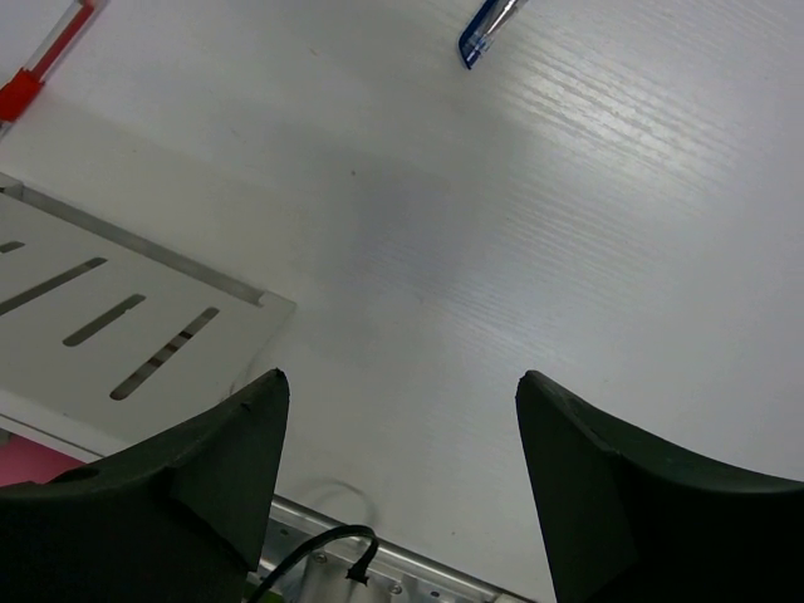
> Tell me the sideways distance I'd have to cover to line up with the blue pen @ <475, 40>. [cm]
Best guess: 3.2 centimeters right.
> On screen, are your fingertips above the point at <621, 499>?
Yes.
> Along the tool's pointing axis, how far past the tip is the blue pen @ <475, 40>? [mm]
Still 143 millimeters.
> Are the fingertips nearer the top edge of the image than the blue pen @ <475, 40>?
No.
